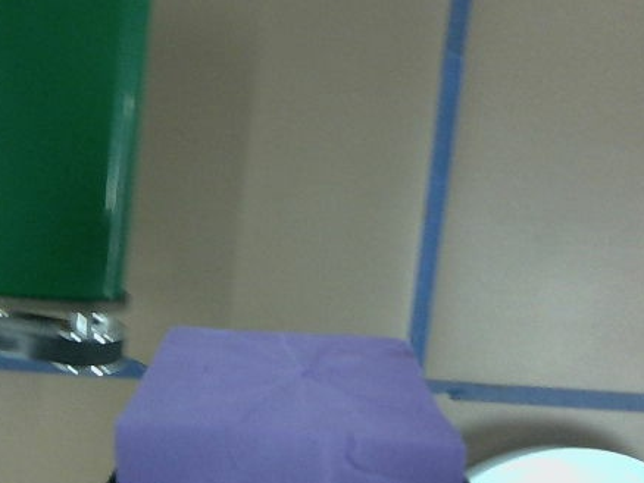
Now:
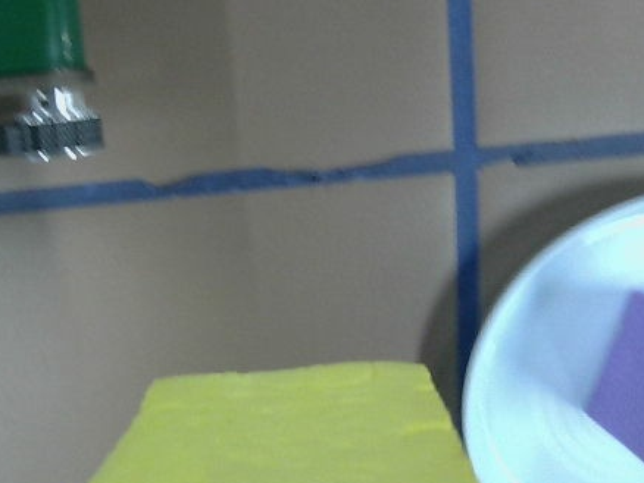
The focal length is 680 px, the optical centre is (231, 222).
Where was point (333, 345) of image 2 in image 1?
out of view
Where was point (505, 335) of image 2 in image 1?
out of view
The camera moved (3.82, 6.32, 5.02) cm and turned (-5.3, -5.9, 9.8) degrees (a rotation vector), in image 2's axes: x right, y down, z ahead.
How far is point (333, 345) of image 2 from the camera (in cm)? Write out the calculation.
Same point in image 1: out of view, so can't triangulate
Depth ~ 32.5 cm
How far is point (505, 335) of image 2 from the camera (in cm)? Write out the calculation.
Same point in image 1: out of view, so can't triangulate
Depth ~ 30.2 cm
